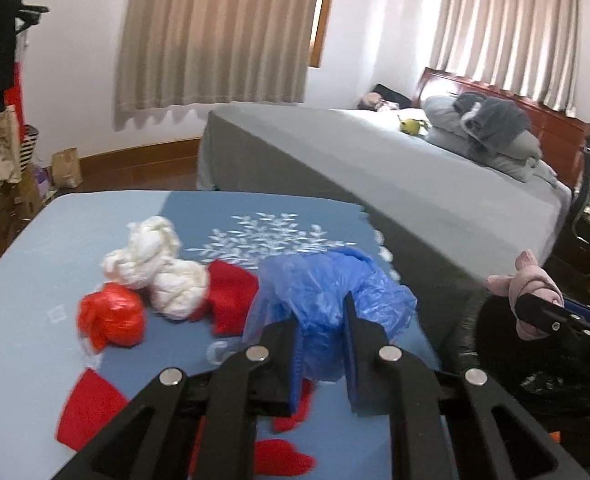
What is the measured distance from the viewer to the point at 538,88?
136.0cm

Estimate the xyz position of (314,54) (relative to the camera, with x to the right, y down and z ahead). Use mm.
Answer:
(139, -1681, 2149)

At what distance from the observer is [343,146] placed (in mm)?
994

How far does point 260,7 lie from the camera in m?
1.57

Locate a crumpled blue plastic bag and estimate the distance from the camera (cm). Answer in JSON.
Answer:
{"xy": [330, 285], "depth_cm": 11.4}

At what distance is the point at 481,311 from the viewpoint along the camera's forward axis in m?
0.26

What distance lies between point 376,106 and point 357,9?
3.580 feet

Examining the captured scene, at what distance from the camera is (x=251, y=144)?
1.14 meters

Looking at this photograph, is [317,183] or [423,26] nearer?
[317,183]

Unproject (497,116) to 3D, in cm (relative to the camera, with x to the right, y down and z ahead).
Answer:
(100.4, -62.3, 103.9)

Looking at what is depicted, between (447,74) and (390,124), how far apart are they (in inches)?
46.74

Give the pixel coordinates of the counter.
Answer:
[24, 262]

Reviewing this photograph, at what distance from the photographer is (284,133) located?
1063mm

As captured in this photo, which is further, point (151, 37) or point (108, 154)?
point (108, 154)

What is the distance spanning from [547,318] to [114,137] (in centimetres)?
227.3

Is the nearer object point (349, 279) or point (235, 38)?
point (349, 279)

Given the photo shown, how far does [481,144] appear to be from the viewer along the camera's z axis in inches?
45.86

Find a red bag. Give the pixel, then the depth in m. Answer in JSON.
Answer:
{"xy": [110, 319], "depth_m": 0.187}

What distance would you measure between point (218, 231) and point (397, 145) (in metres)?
1.09

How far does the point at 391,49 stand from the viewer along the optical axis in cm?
250.4
